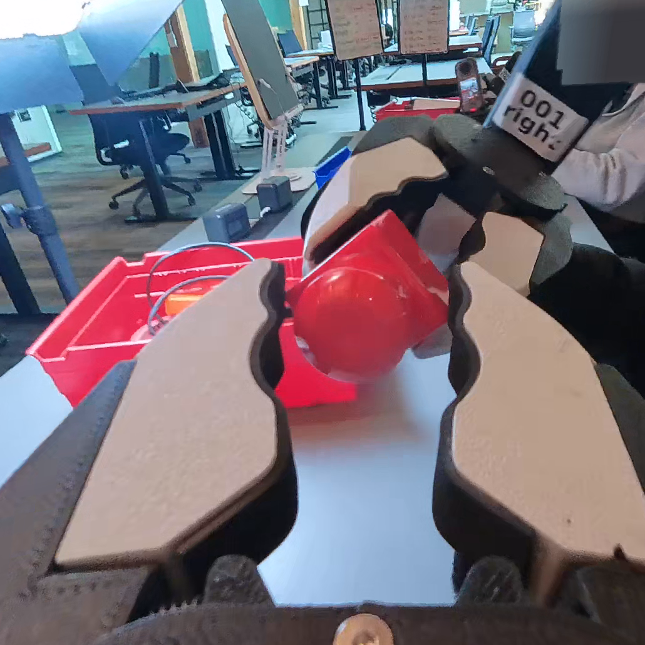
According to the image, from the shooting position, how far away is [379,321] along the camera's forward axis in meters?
0.116

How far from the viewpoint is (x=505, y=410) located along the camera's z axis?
0.264 feet

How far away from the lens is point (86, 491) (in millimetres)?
73

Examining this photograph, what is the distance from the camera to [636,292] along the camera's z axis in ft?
1.118

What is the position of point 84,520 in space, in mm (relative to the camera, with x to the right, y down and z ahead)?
(-30, 25, 69)

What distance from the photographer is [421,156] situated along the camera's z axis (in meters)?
0.204

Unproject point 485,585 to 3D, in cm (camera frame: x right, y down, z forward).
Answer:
(1.9, 3.0, 5.8)

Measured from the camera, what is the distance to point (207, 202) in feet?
12.502

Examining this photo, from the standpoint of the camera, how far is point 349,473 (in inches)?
16.61

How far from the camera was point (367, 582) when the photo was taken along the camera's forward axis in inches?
13.36

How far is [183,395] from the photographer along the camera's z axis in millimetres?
88
